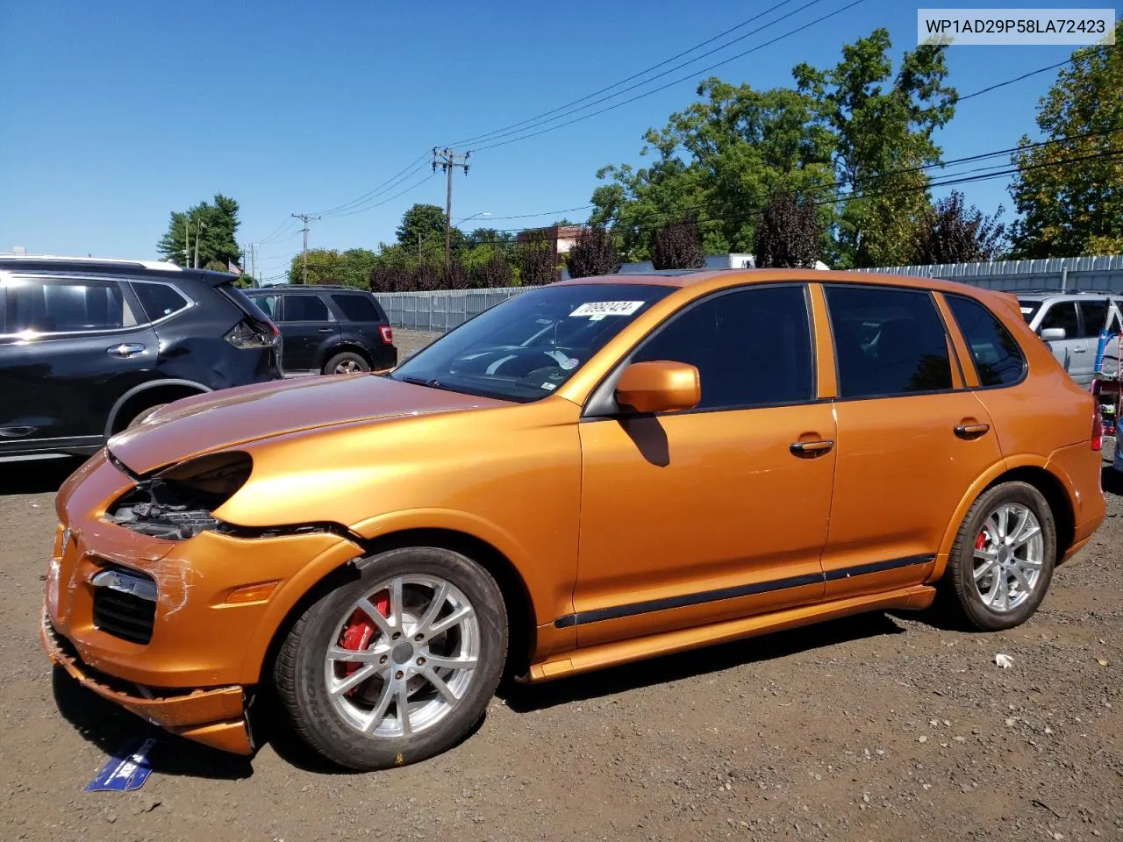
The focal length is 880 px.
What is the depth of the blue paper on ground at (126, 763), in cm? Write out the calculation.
Opposite edges: (85, 788), (155, 745)
Real span ≈ 27.0 cm
Apparent span = √((155 - 85)² + (788 - 745)²) = 82 px
Distance from the camera = focal length · real span / apparent span = 880 · 27.0 / 82 = 289.8 cm
